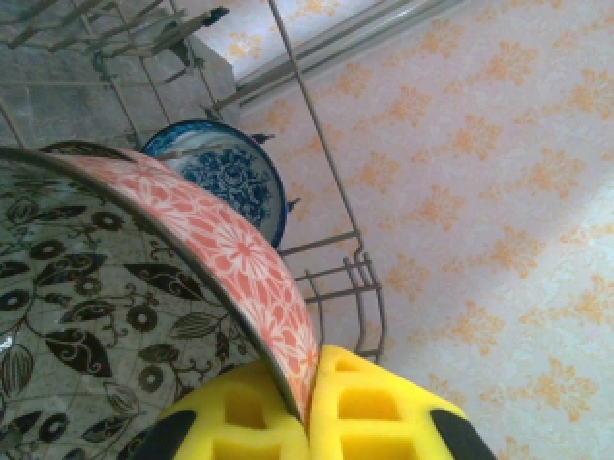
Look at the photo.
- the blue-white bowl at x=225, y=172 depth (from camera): 302 mm
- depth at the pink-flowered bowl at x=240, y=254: 72 mm
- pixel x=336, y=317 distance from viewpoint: 491 mm
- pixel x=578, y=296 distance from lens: 380 mm
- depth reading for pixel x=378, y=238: 482 mm
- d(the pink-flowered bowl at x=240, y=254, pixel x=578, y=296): 426 mm
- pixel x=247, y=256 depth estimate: 74 mm
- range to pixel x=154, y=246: 118 mm
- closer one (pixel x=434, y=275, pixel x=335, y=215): pixel x=434, y=275
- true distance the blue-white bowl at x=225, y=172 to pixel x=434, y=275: 277 mm
